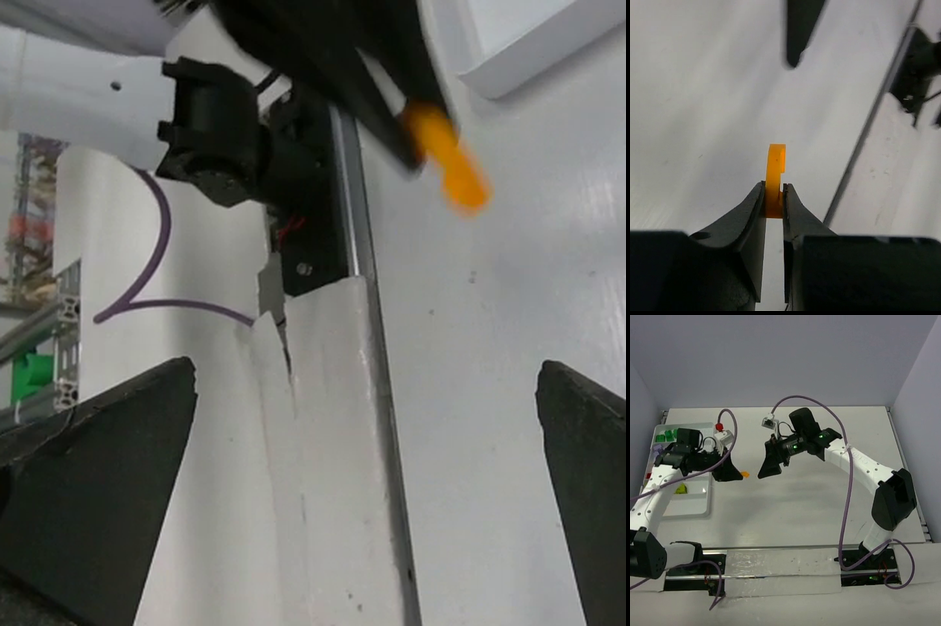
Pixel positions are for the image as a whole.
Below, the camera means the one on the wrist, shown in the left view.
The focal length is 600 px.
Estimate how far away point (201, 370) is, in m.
0.614
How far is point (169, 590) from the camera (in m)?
0.593
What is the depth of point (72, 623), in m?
0.093
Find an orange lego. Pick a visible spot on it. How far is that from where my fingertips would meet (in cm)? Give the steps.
Where the fingertips would meet: pixel (363, 372), depth ~ 14.9 cm
Orange lego: pixel (445, 163), depth ~ 18.2 cm
Forward = object depth - fingertip depth = 18.2 - 14.9 = 3.3 cm
Right of the fingertips ~ 2.4 cm
Down from the fingertips ~ -6.0 cm
Distance = sqrt(forward**2 + right**2 + down**2) = sqrt(3.3**2 + 2.4**2 + (-6.0)**2) = 7.3 cm
